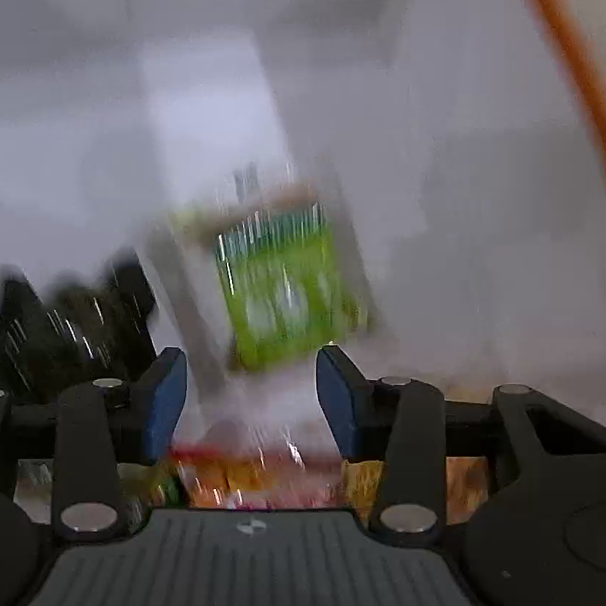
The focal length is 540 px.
Is it untrue that the green raisin packet at (285, 291) is not left of the dark packet at (74, 327)?
[1] no
[2] yes
1
To tow the dark packet at (74, 327) toward the nearer side edge of the picture, do you pull it left?
[1] yes
[2] no
1
